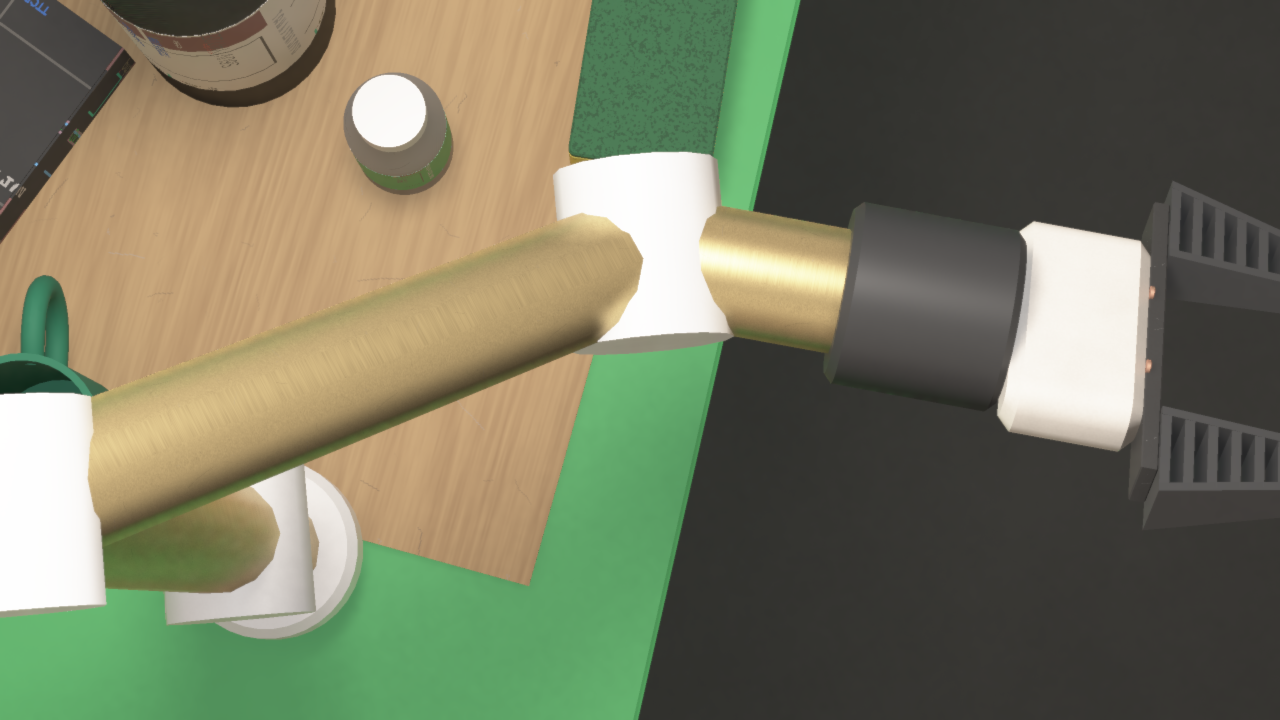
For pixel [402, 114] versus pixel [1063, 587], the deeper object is pixel [1063, 587].
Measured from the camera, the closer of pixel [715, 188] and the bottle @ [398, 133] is pixel [715, 188].
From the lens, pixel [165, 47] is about 4 feet away.
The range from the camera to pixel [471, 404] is 4 feet.
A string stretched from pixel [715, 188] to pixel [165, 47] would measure 1 foot.
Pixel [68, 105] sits 4 feet from the camera.
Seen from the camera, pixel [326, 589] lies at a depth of 4 feet.
